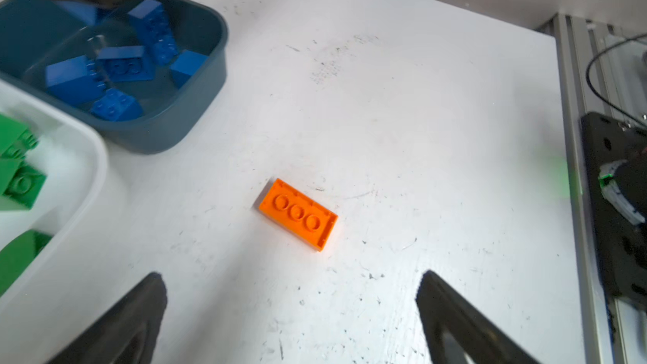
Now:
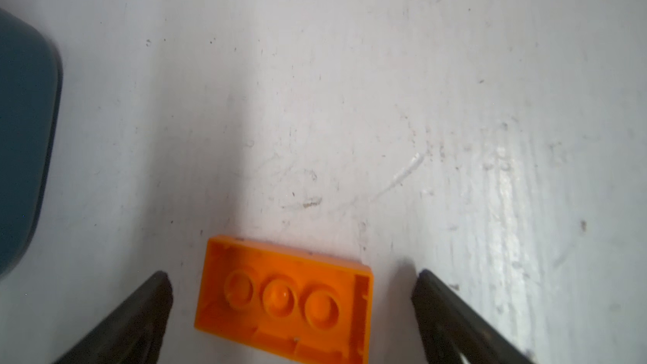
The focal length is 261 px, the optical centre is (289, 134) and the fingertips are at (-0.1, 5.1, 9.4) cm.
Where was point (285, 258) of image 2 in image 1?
[305, 199]
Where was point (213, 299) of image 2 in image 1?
[269, 200]
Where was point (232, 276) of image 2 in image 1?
[281, 196]
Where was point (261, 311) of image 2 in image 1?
[288, 214]
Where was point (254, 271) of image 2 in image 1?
[291, 198]
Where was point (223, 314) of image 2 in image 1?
[271, 208]
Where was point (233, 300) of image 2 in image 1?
[277, 205]
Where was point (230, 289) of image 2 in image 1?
[278, 200]
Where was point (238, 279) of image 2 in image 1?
[283, 198]
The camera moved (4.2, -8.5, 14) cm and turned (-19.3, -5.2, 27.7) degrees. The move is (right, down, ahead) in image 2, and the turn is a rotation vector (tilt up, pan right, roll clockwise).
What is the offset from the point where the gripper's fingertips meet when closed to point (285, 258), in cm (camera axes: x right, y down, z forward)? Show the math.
Match in image 1: (305, 199)
Lens distortion: small
Corrected for the turn = (305, 199) rotated by (19.3, 5.2, -27.7) degrees = (335, 93)
Shift in y = 93 - 258 = -165 px
Pixels from centre = 93 - 134 = -41 px
Depth = (focal length × move down - pixels from centre × move ahead) / shift = (261 × (-8.5) - (-41) × 14) / (-165) = (-2218.5 - (-574)) / (-165) = -1644.5 / (-165) = 10.0 cm
Right of the camera ≈ -0.2 cm
Down from the camera ≈ 4.5 cm
From the fingertips = (right, down, depth) - fingertips = (-0.2, 4.5, 10.0) - (-0.1, 5.1, 9.4) = (-0.1, -0.6, 0.6) cm
Between the fingers? maybe
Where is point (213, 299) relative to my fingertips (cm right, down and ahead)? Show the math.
Match in image 1: (269, 200)
Lens distortion: small
Corrected for the turn = (269, 200) rotated by (19.3, 5.2, -27.7) degrees = (304, 110)
Shift in y = 110 - 299 = -189 px
Pixels from centre = 110 - 134 = -24 px
Depth = (focal length × move down - pixels from centre × move ahead) / shift = (261 × (-8.5) - (-24) × 14) / (-189) = (-2218.5 - (-336)) / (-189) = -1882.5 / (-189) = 10.0 cm
Right of the camera ≈ -2.9 cm
Down from the camera ≈ 5.9 cm
From the fingertips = (right, down, depth) - fingertips = (-2.9, 5.9, 10.0) - (-0.1, 5.1, 9.4) = (-2.8, 0.8, 0.6) cm
Between the fingers? maybe
